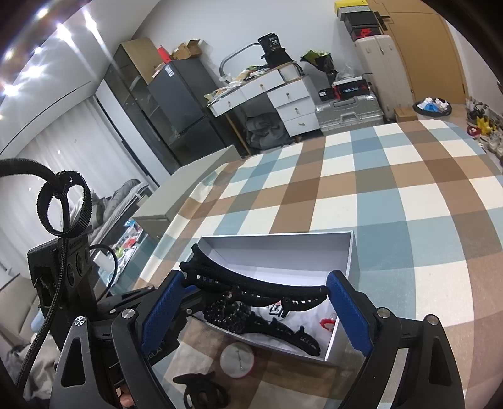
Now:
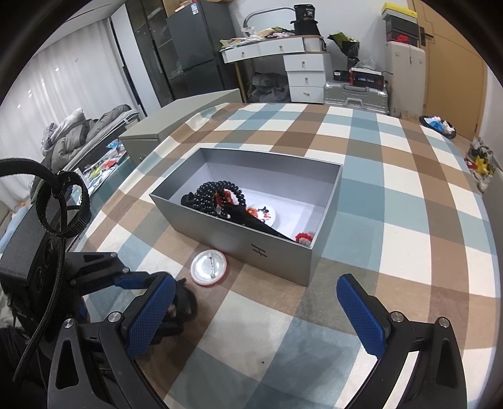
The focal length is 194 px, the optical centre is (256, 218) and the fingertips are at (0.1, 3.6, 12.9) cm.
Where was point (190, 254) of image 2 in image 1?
[217, 348]
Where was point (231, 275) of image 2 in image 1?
[260, 366]
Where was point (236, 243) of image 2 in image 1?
[257, 344]
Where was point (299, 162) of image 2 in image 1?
[307, 237]
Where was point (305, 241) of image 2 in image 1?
[330, 326]
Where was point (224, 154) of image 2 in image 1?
[228, 240]
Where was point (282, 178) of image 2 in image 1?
[294, 254]
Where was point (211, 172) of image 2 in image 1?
[221, 256]
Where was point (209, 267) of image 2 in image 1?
[237, 360]
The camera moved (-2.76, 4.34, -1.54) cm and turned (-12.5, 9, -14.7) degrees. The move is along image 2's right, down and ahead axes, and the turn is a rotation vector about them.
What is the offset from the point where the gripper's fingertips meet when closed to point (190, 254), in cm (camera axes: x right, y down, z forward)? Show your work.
Same point in image 1: (217, 348)
Lens distortion: too large to triangulate
Depth ≈ 20.7 cm
Right of the camera ≈ -7.5 cm
Down from the camera ≈ 4.1 cm
From the fingertips = (right, down, depth) - fingertips = (-7.5, 4.1, 20.7) - (0.1, 3.6, 12.9) = (-7.6, 0.5, 7.8) cm
Between the fingers? no
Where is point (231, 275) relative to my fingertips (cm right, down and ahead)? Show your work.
Same point in image 1: (260, 366)
Lens distortion: too large to triangulate
Depth ≈ 18.2 cm
Right of the camera ≈ -2.4 cm
Down from the camera ≈ 5.5 cm
From the fingertips = (right, down, depth) - fingertips = (-2.4, 5.5, 18.2) - (0.1, 3.6, 12.9) = (-2.5, 1.9, 5.3) cm
Between the fingers? no
